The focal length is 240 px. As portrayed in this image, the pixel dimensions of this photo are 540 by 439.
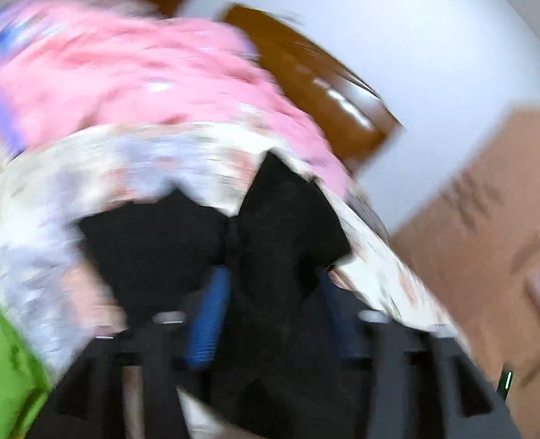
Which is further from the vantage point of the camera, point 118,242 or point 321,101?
point 321,101

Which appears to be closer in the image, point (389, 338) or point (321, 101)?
point (389, 338)

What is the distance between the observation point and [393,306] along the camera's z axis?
399mm

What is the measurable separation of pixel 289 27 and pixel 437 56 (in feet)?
4.106

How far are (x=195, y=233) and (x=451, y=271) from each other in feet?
4.359

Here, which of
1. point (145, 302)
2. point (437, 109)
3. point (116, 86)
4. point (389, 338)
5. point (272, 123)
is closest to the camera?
point (389, 338)

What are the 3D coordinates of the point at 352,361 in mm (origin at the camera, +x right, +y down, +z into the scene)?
(25, 44, 62)

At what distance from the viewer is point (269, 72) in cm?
156.5

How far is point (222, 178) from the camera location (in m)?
0.309

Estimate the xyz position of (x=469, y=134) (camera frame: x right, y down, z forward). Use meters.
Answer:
(1.645, -0.685, 1.373)

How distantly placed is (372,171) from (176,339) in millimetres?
1980

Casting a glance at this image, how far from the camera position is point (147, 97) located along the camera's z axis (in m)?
0.395

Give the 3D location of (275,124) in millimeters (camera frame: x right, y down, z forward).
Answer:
(21, -383, 915)

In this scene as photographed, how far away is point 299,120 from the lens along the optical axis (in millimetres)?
1354

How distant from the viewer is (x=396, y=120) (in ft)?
5.000

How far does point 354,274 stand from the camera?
1.238 feet

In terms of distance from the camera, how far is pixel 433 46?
1.212 metres

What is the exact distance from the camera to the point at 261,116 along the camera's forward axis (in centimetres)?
66.4

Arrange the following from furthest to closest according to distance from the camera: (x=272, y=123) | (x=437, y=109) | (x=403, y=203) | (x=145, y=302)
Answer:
(x=403, y=203), (x=437, y=109), (x=272, y=123), (x=145, y=302)

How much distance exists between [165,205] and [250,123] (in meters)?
0.432

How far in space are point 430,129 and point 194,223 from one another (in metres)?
1.997

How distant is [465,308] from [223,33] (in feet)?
6.739
